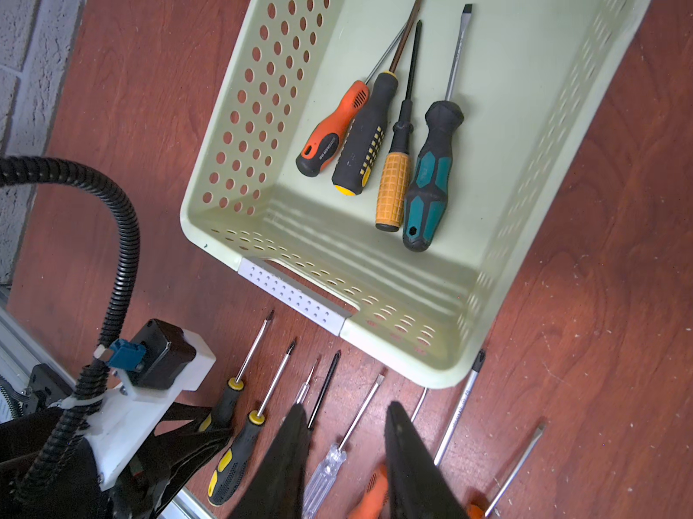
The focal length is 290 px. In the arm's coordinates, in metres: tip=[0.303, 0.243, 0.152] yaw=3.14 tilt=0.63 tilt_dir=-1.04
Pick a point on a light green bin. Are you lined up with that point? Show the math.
Light green bin: pixel (396, 324)
Where the gripper would land if lowered vertically: (392, 370)
Error right in the picture ≈ -0.005 m
Error up in the picture ≈ 0.017 m
Picture right, in the arm's axes = (cos(yaw), sin(yaw)) = (cos(3.14), sin(3.14)) = (-1.000, 0.002)
Picture up, in the arm's axes = (-sin(yaw), cos(yaw)) = (-0.002, -1.000)
Move = error right · picture right + error up · picture up = -0.005 · (-1.000, 0.002) + 0.017 · (-0.002, -1.000) = (0.005, -0.017) m
Target = tip + move = (0.303, 0.243) + (0.005, -0.017) = (0.308, 0.226) m
Length of the move = √(0.005² + (-0.017)²) = 0.018 m
Lined up (within 0.02 m)? 0.018 < 0.02, so yes
